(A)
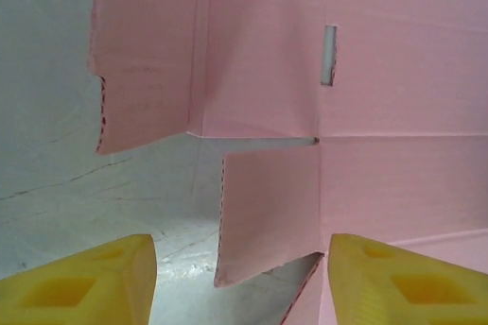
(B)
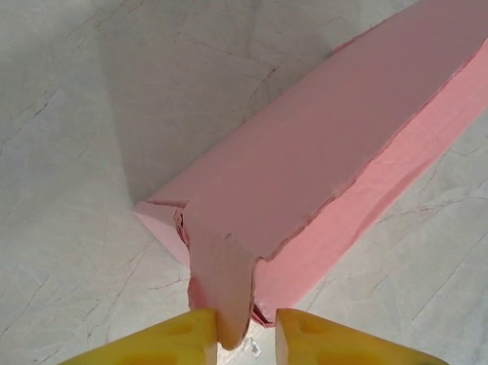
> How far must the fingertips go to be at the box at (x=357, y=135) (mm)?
53
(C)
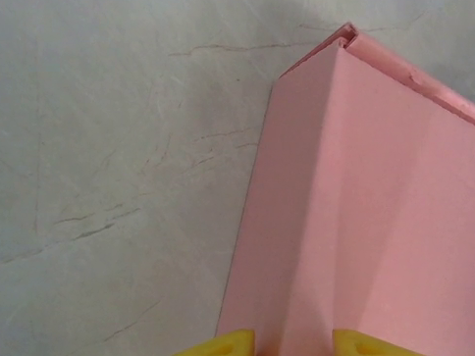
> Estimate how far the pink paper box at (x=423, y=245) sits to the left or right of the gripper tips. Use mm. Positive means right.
40
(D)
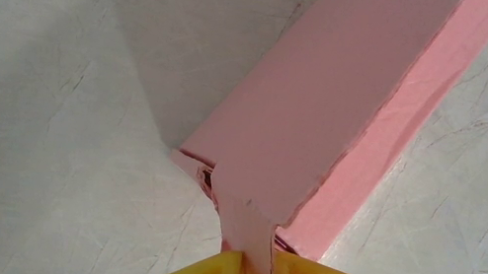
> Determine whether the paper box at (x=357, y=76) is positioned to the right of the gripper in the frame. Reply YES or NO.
YES
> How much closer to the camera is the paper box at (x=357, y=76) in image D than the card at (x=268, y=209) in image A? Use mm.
28
